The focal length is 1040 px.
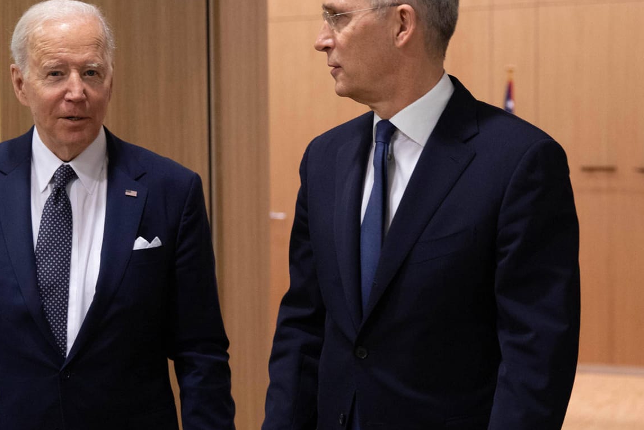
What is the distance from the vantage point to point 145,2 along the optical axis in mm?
3309

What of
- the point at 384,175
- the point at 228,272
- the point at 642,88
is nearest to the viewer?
the point at 384,175

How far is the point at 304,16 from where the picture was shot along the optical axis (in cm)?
890

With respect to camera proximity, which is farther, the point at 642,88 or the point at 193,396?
the point at 642,88

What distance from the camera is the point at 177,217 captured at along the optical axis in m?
2.14

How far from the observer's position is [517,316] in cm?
171

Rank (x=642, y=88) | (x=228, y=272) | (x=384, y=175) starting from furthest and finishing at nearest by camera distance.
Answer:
1. (x=642, y=88)
2. (x=228, y=272)
3. (x=384, y=175)

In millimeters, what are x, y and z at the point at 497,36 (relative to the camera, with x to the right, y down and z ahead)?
(1405, -1427, 8347)

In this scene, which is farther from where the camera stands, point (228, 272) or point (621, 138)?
point (621, 138)

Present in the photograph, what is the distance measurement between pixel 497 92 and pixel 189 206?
649 cm

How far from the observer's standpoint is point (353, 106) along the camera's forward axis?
340 inches

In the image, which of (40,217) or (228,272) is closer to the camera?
(40,217)

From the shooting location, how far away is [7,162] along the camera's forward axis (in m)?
2.12

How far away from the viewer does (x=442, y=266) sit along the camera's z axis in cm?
177

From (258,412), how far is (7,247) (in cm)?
201

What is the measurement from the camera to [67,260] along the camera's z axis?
6.68 feet

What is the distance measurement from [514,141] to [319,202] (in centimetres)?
39

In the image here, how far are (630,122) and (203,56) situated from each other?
522 centimetres

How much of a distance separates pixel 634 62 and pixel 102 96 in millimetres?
6631

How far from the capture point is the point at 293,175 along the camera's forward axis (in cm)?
889

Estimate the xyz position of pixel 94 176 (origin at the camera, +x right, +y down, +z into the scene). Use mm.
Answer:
(-464, -78, 2126)

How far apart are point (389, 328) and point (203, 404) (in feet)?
1.65

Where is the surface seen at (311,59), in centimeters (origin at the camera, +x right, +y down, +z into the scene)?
(-9, -132, 886)
